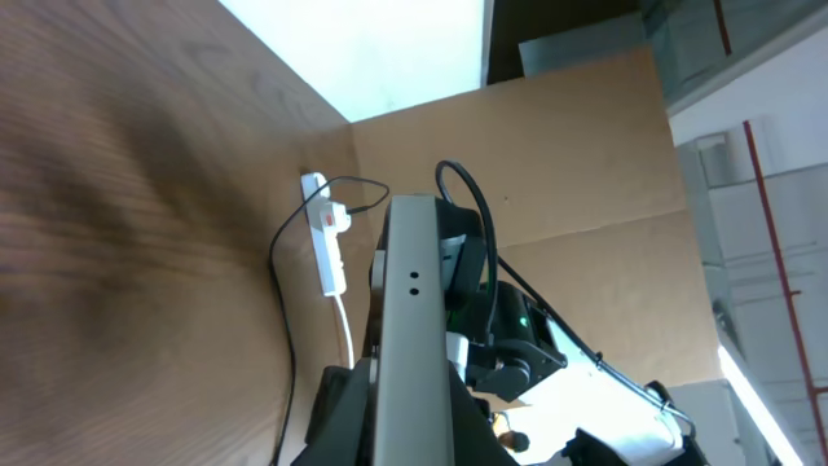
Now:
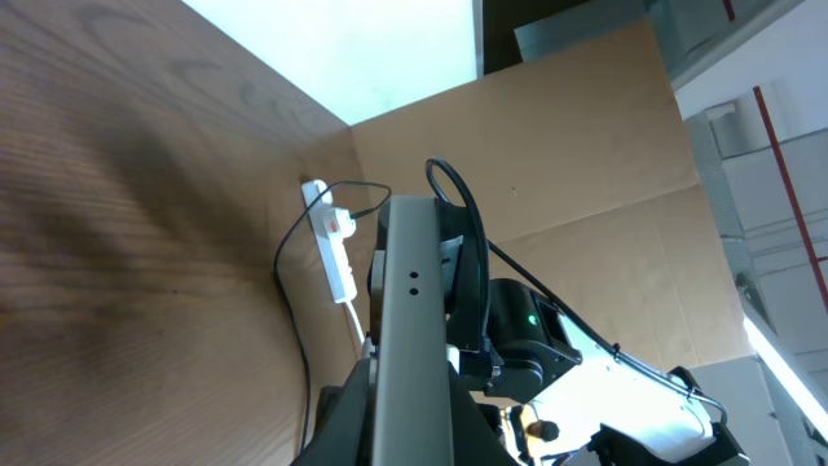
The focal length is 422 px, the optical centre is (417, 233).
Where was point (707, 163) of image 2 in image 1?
[694, 191]
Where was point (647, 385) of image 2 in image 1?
[625, 394]
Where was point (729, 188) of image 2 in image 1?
[713, 217]
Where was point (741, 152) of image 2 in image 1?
[728, 183]
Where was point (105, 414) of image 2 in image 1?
[101, 382]
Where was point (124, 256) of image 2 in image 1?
[130, 230]
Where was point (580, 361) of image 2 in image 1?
[565, 365]
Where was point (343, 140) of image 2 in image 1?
[343, 136]
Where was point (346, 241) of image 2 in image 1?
[339, 236]
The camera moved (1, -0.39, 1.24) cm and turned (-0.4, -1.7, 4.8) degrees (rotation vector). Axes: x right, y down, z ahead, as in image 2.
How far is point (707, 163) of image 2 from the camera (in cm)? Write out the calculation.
Same point in image 1: (694, 191)
Lens distortion: small
With the camera's turn undone = (694, 191) rotated by (0.4, 1.7, -4.8) degrees = (708, 163)
Parallax in x = 708 - 707 = 1 px, too small to triangulate
Depth ≈ 283.2 cm
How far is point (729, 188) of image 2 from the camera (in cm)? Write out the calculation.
Same point in image 1: (713, 217)
Lens distortion: small
With the camera's turn undone = (713, 217) rotated by (0.4, 1.7, -4.8) degrees = (730, 188)
Parallax in x = 730 - 729 = 1 px, too small to triangulate
Depth ≈ 278.2 cm
